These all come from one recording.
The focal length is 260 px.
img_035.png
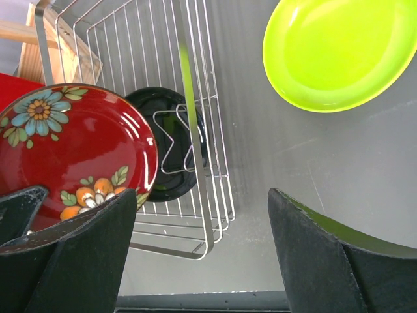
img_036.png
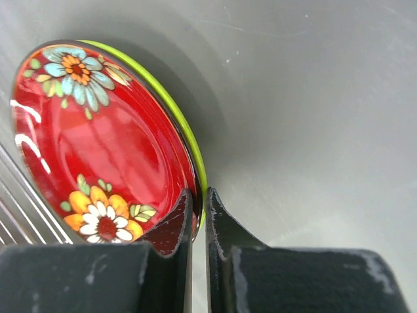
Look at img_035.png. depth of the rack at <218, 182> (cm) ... 39.2
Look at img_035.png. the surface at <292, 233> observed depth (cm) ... 10.7
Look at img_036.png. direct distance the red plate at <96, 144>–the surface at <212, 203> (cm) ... 10.8
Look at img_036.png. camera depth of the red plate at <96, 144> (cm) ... 18.2
